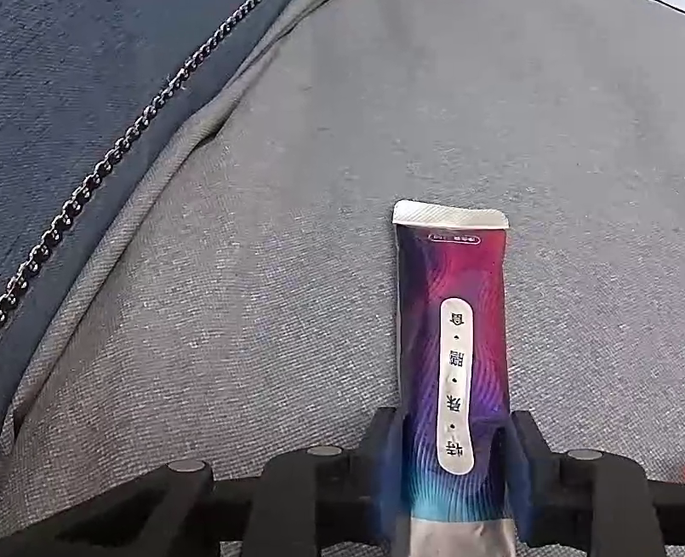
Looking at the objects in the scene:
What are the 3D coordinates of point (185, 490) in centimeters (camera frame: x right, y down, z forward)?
(-2.4, 3.1, 9.0)

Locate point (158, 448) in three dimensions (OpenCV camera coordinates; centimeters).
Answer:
(-5.2, 4.6, 16.6)

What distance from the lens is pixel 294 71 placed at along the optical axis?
0.279m

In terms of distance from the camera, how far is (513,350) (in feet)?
0.639

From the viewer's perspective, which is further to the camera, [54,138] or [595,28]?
[595,28]

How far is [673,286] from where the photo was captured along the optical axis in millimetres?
213

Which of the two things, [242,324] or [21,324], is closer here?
[21,324]

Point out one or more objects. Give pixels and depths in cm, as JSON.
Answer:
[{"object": "stick sachet", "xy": [452, 352], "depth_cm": 16.3}]

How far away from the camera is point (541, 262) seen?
0.219 m

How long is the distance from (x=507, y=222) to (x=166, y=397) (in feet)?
0.430

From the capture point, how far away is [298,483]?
93 mm

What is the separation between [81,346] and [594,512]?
154 mm

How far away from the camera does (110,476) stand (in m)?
0.158

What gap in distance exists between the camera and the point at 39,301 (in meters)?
0.168

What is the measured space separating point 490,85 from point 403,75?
0.138ft

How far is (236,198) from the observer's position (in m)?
0.224

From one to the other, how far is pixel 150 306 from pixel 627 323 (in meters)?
0.158

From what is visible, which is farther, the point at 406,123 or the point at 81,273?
the point at 406,123
